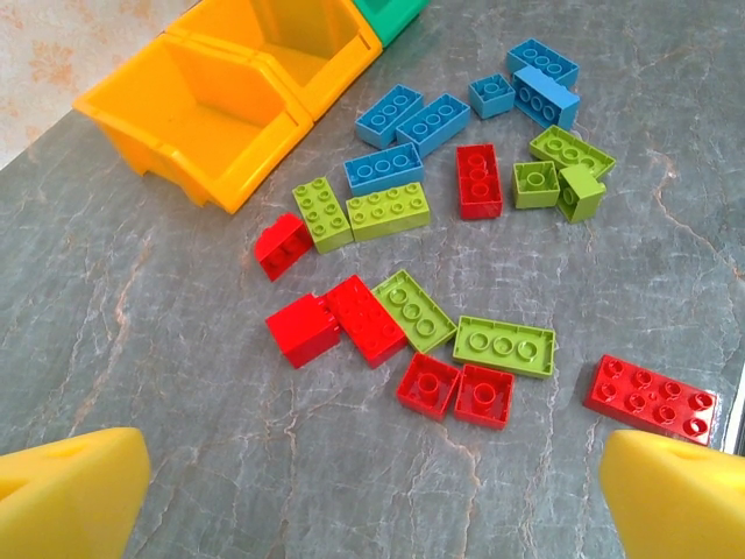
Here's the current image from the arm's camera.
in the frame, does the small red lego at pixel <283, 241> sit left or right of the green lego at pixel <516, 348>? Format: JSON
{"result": "left"}
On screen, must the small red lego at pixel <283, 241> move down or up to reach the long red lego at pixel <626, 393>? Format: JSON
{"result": "down"}
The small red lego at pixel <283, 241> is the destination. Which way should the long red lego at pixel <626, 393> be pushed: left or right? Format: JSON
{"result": "left"}
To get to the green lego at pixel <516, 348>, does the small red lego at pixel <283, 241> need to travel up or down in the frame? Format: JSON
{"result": "down"}
